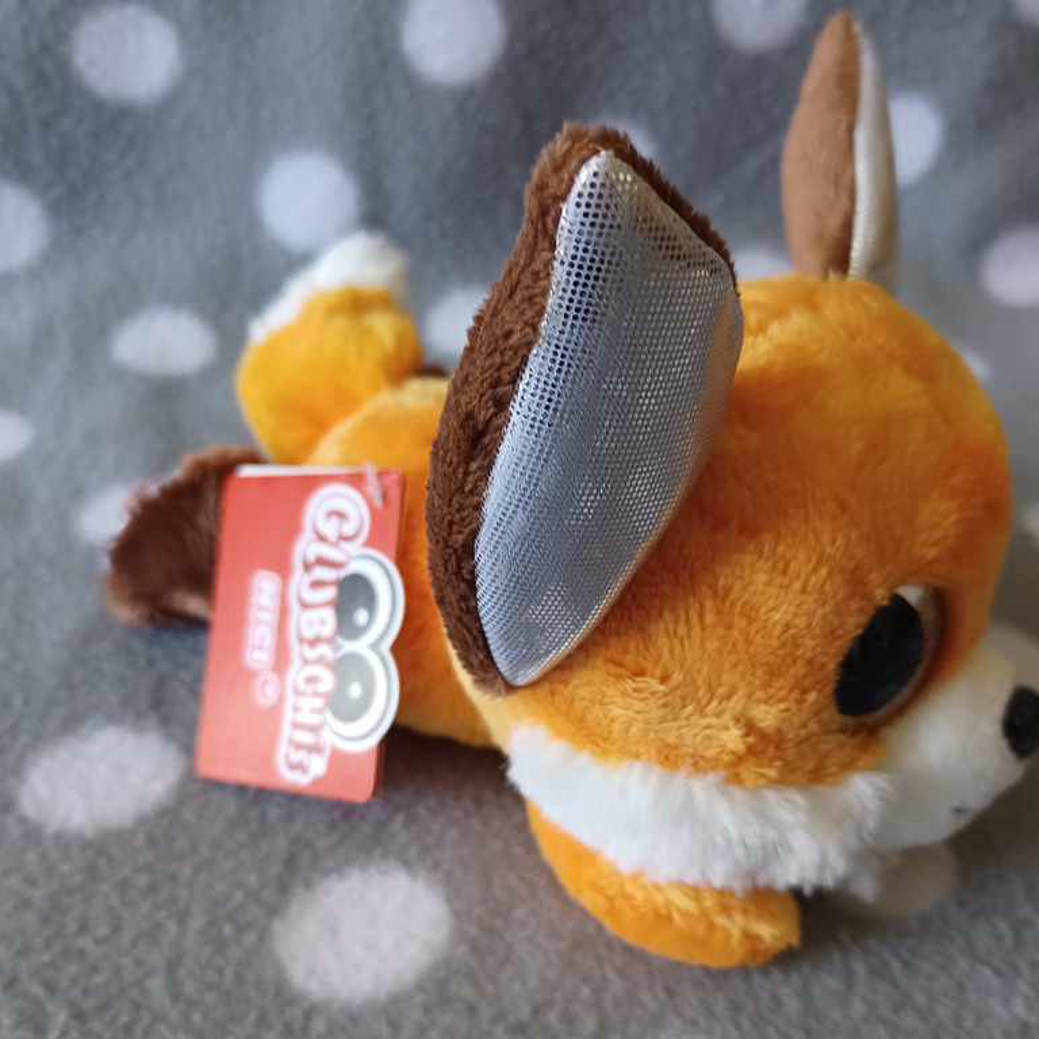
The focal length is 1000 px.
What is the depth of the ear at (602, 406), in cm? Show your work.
Edge pixels: (673, 186), (473, 679)
Real span ≈ 7.0 cm
Apparent span = sqrt((673 - 473)^2 + (679 - 186)^2) = 532 px
Distance from the camera = focal length * real span / apparent span = 1000 * 7.0 / 532 = 13.2 cm
